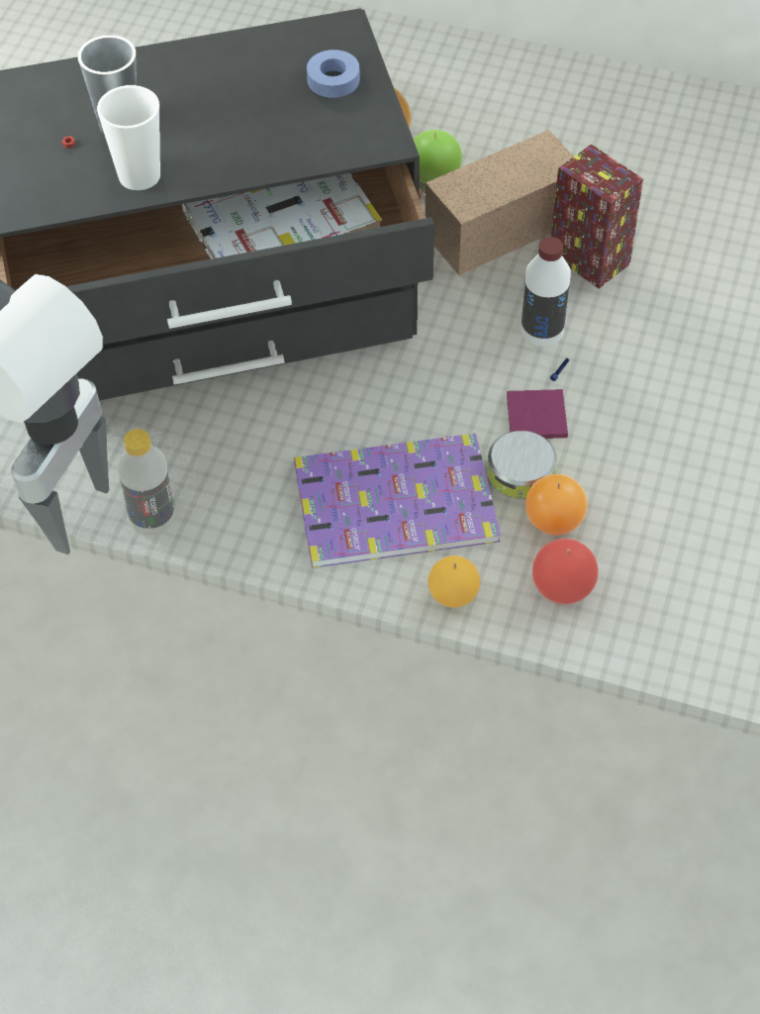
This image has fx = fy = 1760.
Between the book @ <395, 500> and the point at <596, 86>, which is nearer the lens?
the book @ <395, 500>
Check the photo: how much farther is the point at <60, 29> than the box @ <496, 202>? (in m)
0.35 m
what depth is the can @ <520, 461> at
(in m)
2.16 m
